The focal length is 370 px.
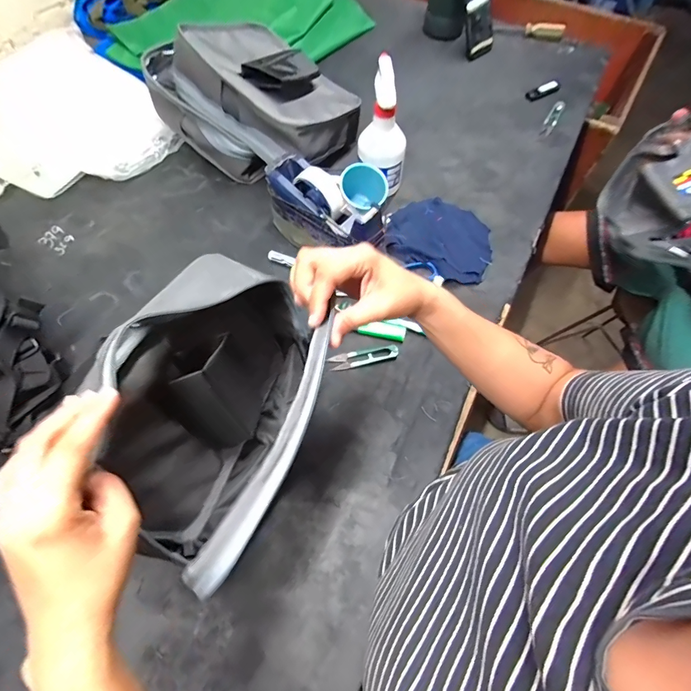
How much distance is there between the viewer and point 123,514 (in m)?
0.237

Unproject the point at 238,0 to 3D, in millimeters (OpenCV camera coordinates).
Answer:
(-259, -834, 900)

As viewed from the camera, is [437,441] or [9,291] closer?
[437,441]

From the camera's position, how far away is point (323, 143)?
0.636m

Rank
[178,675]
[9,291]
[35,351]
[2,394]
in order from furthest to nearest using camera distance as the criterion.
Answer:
[9,291], [35,351], [2,394], [178,675]

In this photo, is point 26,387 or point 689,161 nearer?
point 26,387

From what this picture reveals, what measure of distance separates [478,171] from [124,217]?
651 mm

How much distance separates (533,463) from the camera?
25.0 centimetres

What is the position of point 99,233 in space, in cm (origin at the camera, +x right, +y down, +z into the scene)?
(-42.5, -19.3, 64.2)

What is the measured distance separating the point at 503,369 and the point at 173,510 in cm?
38.0

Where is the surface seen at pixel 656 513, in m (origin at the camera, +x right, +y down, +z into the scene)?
(0.158, 0.085, 0.189)

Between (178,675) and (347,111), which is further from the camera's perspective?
(347,111)

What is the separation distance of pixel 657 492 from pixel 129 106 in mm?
964

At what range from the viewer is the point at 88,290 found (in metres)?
0.593

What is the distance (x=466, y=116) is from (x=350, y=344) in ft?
1.834

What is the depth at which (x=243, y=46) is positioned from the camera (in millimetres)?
646

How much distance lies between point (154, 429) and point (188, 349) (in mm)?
83

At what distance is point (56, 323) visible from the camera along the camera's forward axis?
1.861ft

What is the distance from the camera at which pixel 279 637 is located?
0.397m

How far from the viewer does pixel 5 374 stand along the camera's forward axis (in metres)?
0.429

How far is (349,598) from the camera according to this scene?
409 millimetres

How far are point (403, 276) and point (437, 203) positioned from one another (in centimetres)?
38.4

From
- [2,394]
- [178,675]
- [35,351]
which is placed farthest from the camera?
[35,351]
